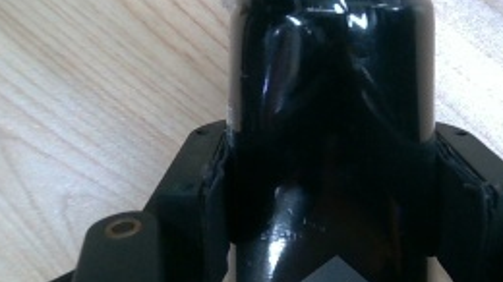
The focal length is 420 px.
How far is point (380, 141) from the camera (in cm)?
7.4
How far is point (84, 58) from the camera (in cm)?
12.4
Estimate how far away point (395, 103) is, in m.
0.07
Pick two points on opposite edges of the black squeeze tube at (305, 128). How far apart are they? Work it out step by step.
Actual size ≈ 3.9 cm
Edge pixels: (229, 128), (432, 128)
Size in the image = 432 - 229 = 203 px
